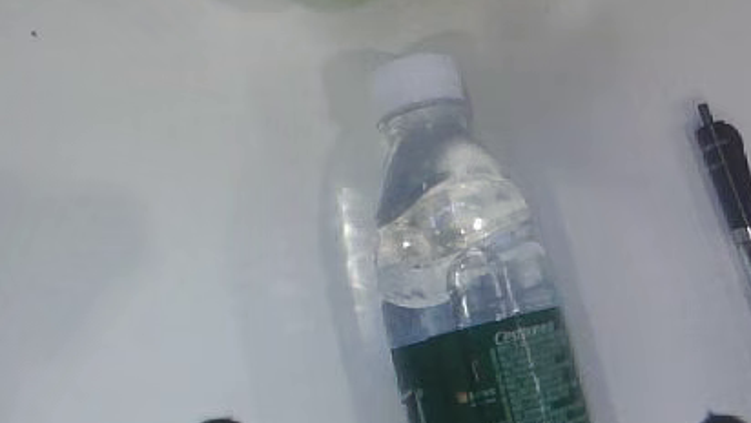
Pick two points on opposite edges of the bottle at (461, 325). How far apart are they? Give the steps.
Real size ≈ 5.6 cm
Opposite edges: (391, 342), (557, 303)
Size in the image = sqrt((557 - 391)^2 + (342 - 303)^2) = 171 px
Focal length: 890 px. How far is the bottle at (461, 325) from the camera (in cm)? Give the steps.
Distance = focal length * real size / size in the image = 890 * 5.6 / 171 = 29.1 cm
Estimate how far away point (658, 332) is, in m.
0.343
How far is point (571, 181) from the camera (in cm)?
34.7
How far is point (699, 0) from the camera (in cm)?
36.5
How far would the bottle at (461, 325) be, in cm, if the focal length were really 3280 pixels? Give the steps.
Distance = focal length * real size / size in the image = 3280 * 5.6 / 171 = 107.4 cm
